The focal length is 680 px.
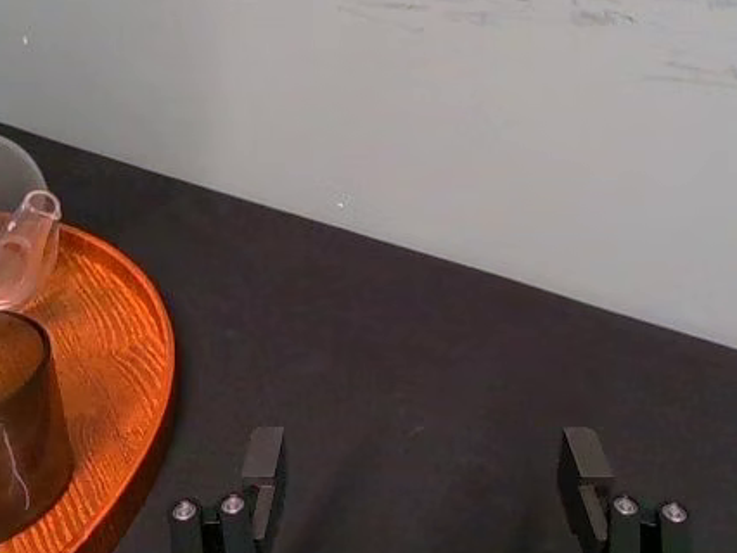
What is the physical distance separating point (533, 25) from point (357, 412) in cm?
22.5

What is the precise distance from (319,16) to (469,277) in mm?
187

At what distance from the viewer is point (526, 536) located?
267mm

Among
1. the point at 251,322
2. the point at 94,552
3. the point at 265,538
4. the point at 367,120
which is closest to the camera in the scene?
the point at 265,538

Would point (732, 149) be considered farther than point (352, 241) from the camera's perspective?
No

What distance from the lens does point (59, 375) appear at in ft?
1.068

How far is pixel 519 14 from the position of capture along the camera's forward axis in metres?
0.361

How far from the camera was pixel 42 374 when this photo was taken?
0.244 m

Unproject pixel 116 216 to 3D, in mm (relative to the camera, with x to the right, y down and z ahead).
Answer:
(-169, -41, 465)

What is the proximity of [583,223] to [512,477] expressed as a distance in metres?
0.172

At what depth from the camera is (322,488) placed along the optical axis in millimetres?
282

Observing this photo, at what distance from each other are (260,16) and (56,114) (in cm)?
22.5

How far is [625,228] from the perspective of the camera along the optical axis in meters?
0.389

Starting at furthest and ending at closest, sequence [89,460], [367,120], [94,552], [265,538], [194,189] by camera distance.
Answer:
[194,189]
[367,120]
[89,460]
[94,552]
[265,538]

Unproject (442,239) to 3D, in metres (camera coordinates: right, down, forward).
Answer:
(0.049, -0.025, 0.446)

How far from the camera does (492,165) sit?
40.7 centimetres

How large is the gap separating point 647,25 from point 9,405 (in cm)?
32.9

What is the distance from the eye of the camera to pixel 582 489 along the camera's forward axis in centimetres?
16.2

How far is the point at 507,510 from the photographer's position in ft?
0.909

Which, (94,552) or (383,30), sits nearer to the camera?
(94,552)

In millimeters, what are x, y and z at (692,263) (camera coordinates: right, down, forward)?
(186, -7, 380)

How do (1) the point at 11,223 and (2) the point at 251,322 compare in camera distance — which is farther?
(2) the point at 251,322

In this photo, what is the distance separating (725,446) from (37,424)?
29.2 cm
